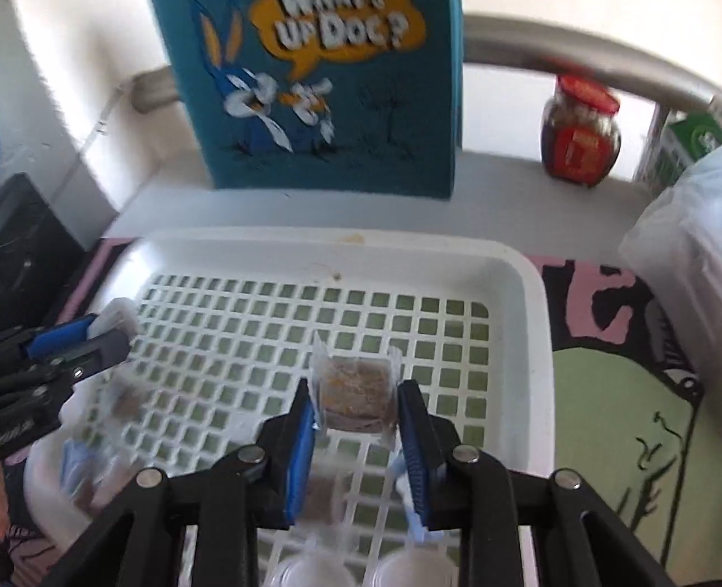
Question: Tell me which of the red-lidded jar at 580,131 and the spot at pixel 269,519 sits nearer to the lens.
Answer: The spot at pixel 269,519 is the nearer one.

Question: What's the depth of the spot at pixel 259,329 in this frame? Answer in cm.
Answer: Roughly 21.2 centimeters.

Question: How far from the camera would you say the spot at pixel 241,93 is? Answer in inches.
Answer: Maybe 10.5 inches.

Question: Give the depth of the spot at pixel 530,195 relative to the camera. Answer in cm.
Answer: Its depth is about 28.2 centimeters.

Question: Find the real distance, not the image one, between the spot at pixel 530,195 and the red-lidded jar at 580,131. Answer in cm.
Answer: I'd say 8.1 centimeters.

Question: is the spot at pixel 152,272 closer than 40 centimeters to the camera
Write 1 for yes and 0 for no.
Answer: 1

